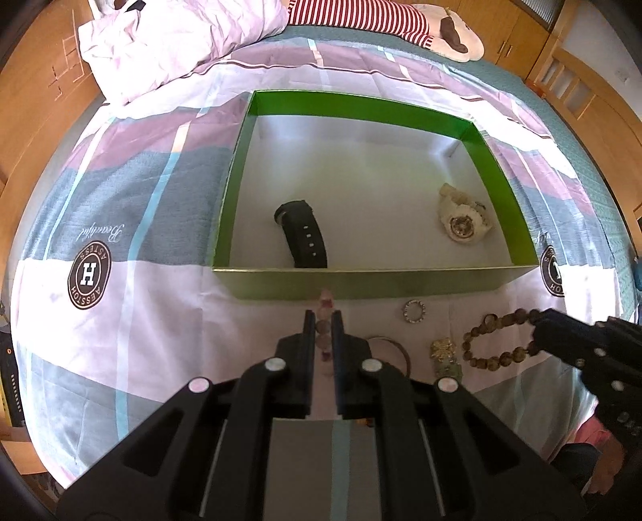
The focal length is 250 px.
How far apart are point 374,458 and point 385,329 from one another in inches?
4.66

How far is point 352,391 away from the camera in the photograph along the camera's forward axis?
7.0cm

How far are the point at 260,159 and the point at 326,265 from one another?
0.534ft

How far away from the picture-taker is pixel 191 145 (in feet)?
0.863

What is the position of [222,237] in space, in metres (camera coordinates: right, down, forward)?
(-0.065, -0.012, 0.153)

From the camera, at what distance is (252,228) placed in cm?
22.6

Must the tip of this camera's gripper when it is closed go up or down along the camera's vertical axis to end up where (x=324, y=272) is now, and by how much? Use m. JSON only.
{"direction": "up", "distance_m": 0.025}

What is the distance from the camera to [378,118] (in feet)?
0.823

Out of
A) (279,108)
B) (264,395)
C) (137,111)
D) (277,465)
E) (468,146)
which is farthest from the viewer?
(137,111)

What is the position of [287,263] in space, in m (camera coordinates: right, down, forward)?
(-0.030, 0.007, 0.216)

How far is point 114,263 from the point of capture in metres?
0.193

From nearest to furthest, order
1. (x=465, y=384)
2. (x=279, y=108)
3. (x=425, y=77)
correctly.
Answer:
1. (x=465, y=384)
2. (x=279, y=108)
3. (x=425, y=77)

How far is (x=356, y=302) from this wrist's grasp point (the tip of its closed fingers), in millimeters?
83

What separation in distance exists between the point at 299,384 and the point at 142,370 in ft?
0.605

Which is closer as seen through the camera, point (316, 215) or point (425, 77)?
point (316, 215)

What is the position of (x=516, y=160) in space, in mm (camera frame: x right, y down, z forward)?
(382, -185, 342)

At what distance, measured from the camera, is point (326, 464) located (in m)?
0.148

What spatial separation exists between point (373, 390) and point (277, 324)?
0.135 meters

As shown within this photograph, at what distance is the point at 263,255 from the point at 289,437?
0.521 ft

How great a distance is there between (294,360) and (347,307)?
125 millimetres

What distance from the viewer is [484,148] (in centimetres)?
22.7

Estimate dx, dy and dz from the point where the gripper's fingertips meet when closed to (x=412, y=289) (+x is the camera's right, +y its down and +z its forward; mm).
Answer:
(75, -7, 59)

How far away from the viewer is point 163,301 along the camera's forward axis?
18.7cm

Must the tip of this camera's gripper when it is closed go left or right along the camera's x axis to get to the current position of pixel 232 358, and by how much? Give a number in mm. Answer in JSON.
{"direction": "left", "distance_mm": 72}

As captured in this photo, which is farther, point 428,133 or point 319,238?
point 428,133

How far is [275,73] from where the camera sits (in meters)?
0.361
